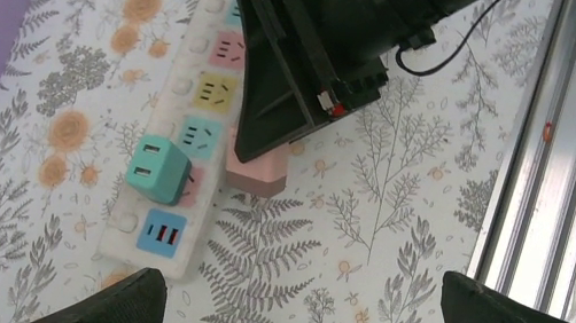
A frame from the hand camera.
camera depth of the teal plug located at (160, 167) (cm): 32
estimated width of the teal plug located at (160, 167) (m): 0.05
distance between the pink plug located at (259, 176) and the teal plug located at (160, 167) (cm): 7
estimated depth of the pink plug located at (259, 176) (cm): 32
